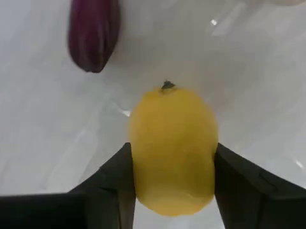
[INFO] distance from camera to the yellow fruit seen at x=172, y=156: 86 millimeters.
[INFO] camera depth of the spot at pixel x=146, y=133: 89 millimeters.
[INFO] real distance the yellow fruit seen at x=172, y=156 to the spot at pixel x=265, y=163: 103 millimeters.
[INFO] the spot at pixel x=238, y=91 depth (from camera): 127 millimeters.
[INFO] closer to camera (the spot at pixel x=133, y=156 vs the spot at pixel x=302, y=66): The spot at pixel x=133, y=156.
[INFO] the spot at pixel x=275, y=154 camera range: 148 millimeters.
